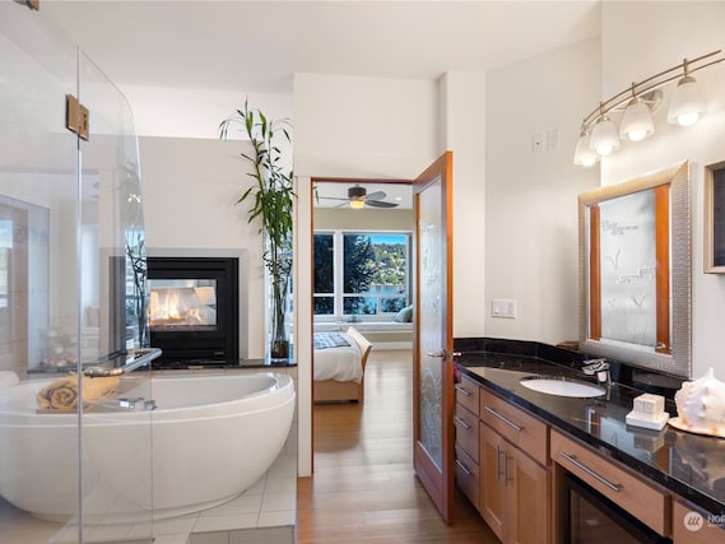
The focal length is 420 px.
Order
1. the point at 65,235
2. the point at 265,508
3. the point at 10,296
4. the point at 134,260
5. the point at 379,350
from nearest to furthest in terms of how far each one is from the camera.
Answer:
the point at 10,296, the point at 65,235, the point at 134,260, the point at 265,508, the point at 379,350

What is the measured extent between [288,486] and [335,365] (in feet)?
6.21

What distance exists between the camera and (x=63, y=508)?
135 centimetres

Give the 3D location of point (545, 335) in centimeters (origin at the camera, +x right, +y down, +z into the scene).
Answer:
(120, 42, 271)

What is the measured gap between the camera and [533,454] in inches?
67.8

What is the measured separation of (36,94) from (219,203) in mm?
2315

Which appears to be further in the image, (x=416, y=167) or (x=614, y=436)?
(x=416, y=167)

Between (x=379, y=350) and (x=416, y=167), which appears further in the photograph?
(x=379, y=350)

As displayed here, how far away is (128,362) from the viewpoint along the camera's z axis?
5.73 feet

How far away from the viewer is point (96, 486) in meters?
1.66

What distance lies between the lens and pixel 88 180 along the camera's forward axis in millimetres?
1477

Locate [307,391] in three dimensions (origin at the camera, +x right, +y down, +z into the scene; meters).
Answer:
(-0.40, 0.87, 3.04)

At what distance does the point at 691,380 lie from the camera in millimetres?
1697

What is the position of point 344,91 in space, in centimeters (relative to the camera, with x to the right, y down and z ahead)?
(-13, -133, 308)

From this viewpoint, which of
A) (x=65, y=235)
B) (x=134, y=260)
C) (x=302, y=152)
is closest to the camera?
(x=65, y=235)

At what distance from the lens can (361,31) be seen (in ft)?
8.33

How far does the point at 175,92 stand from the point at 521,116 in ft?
8.97

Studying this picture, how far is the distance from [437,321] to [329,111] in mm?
1720

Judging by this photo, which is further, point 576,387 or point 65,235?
point 576,387

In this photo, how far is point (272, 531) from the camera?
7.09ft

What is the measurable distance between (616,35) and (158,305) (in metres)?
3.60

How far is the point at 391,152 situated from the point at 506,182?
0.86 m

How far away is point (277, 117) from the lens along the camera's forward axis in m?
3.79
